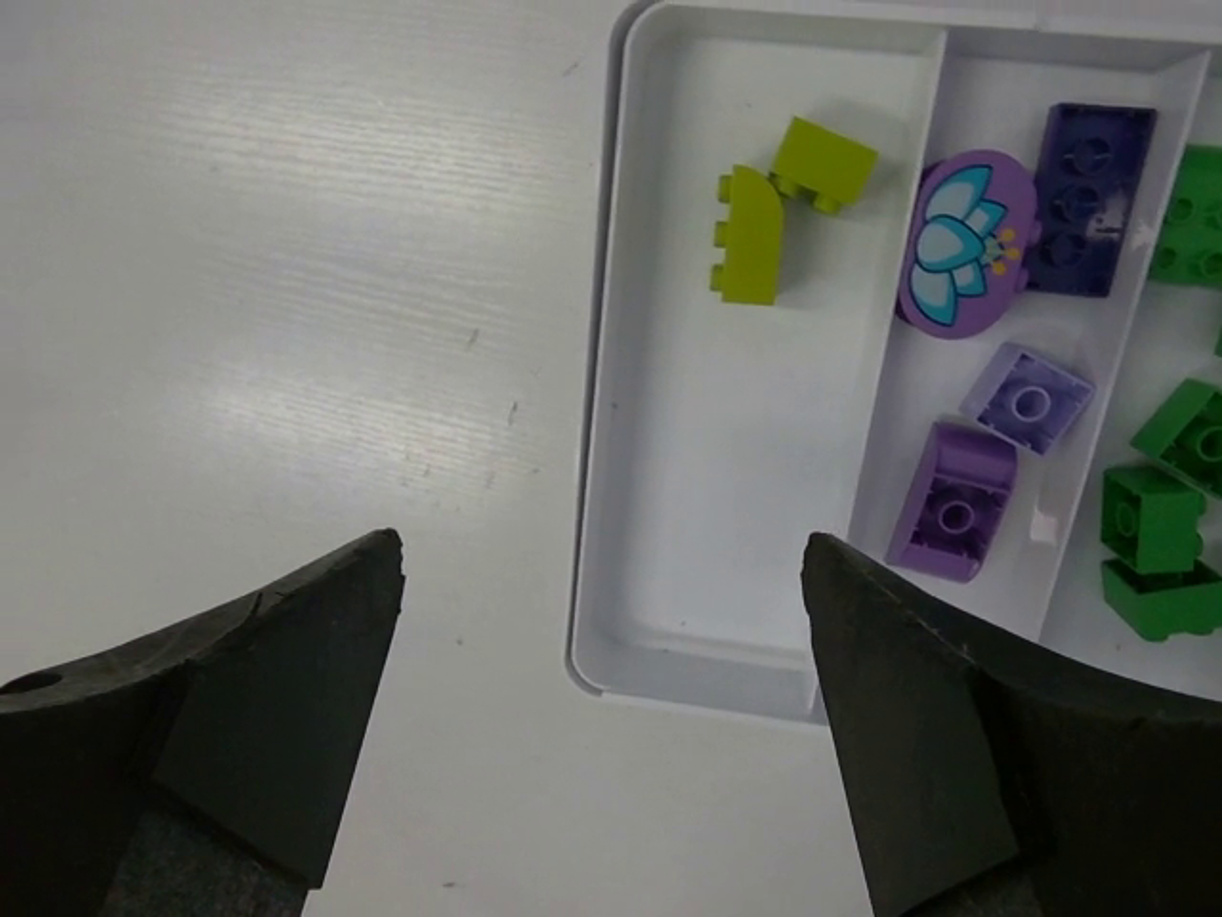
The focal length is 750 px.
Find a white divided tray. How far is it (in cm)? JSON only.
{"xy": [753, 428], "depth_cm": 31.6}
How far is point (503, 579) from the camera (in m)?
0.358
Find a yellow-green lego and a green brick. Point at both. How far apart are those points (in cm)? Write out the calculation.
Yellow-green lego: at (749, 234), depth ≈ 26.4 cm
Green brick: at (1152, 511), depth ≈ 27.1 cm
Difference across the image ≈ 17.9 cm
Depth difference = 27.1 - 26.4 = 0.7 cm
Total distance = sqrt(difference across the image^2 + depth difference^2) = sqrt(17.9^2 + 0.7^2) = 17.9 cm
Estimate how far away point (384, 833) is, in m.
0.415
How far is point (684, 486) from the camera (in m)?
0.328
